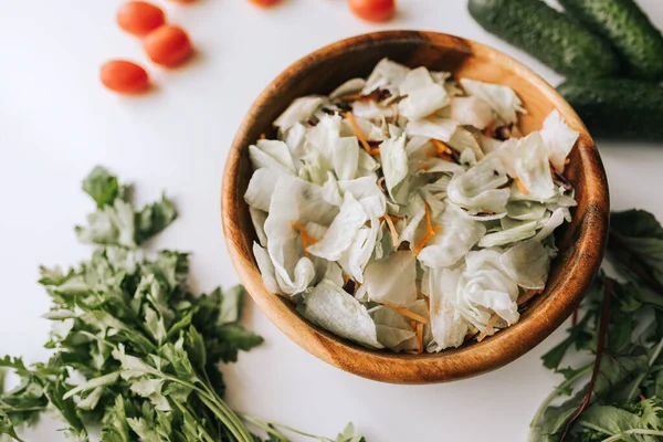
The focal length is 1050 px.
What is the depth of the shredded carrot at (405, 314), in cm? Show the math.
Opposite edges: (385, 303), (426, 323)
Physical size ~ 2.7 cm
Apparent size = sqrt((426 - 385)**2 + (323 - 303)**2) = 46 px
Depth = focal length * physical size / apparent size = 1050 * 2.7 / 46 = 61.6 cm
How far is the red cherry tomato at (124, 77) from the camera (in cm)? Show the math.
Opposite edges: (99, 77), (149, 77)
Physical size ~ 3.6 cm
Apparent size = 149 - 99 = 50 px
Depth = focal length * physical size / apparent size = 1050 * 3.6 / 50 = 75.6 cm
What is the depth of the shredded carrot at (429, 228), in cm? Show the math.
Opposite edges: (428, 204), (415, 255)
Physical size ~ 3.2 cm
Apparent size = sqrt((428 - 415)**2 + (255 - 204)**2) = 53 px
Depth = focal length * physical size / apparent size = 1050 * 3.2 / 53 = 63.4 cm
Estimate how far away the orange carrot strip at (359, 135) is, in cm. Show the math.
Opposite edges: (346, 112), (370, 153)
Physical size ~ 3.0 cm
Apparent size = sqrt((370 - 346)**2 + (153 - 112)**2) = 48 px
Depth = focal length * physical size / apparent size = 1050 * 3.0 / 48 = 65.6 cm
